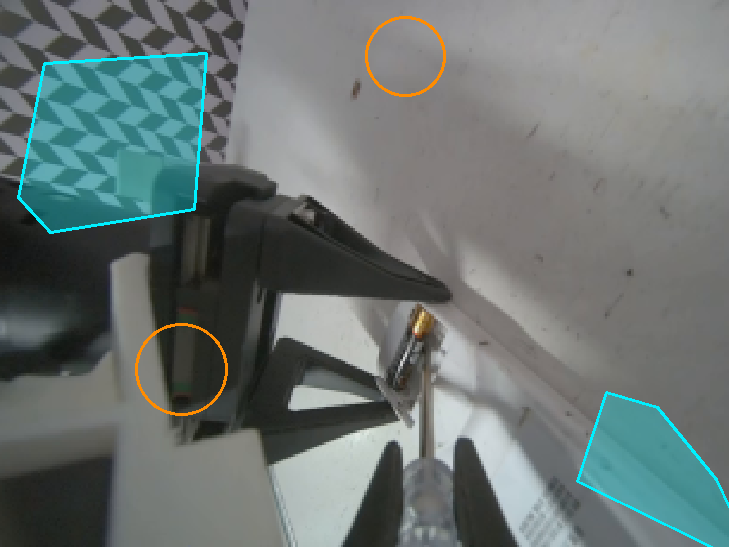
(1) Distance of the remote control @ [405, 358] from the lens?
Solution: 0.144 meters.
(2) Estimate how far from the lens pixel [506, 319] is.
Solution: 0.109 meters.
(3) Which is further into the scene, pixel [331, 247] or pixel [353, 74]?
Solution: Pixel [353, 74].
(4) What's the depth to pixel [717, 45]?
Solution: 0.065 meters.
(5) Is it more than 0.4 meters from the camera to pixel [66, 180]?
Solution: Yes.
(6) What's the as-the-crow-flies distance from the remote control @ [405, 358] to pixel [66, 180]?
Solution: 0.628 meters.
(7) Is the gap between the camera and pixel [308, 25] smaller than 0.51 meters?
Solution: Yes.
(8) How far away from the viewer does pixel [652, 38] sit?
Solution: 0.077 meters.
